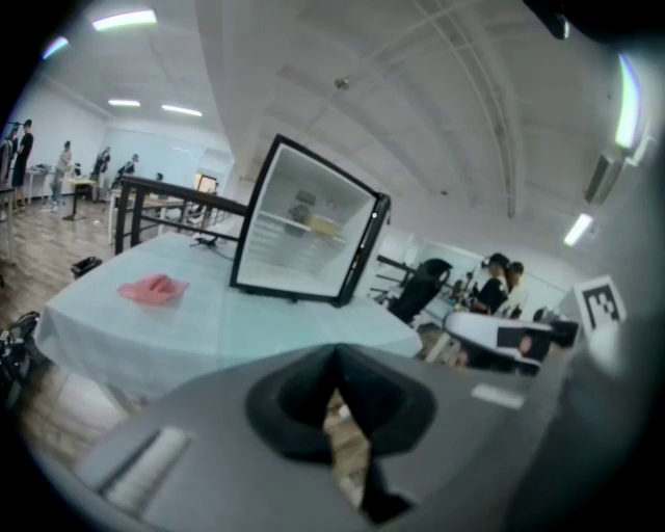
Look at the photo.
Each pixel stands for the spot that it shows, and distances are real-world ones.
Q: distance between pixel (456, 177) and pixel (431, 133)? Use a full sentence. Going straight from pixel (456, 177) to pixel (431, 133) covers 1.36 m.
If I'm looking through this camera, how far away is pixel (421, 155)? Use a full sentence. In this image, the depth of pixel (421, 155) is roughly 2.64 m.
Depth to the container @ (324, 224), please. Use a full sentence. From the lens, the container @ (324, 224) is about 0.50 m away.
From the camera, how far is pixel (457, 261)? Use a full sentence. Seen from the camera, pixel (457, 261) lies at a depth of 3.54 m.
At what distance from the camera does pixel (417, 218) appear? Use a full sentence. The distance between the lens and pixel (417, 218) is 4.14 m.
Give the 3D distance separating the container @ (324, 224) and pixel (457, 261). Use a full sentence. Pixel (457, 261) lies at a distance from the container @ (324, 224) of about 4.53 m.
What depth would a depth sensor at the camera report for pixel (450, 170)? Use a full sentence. Measured from the camera, pixel (450, 170) is 2.64 m away.
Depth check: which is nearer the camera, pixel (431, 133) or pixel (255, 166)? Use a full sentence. The nearer to the camera, of pixel (431, 133) and pixel (255, 166), is pixel (431, 133).
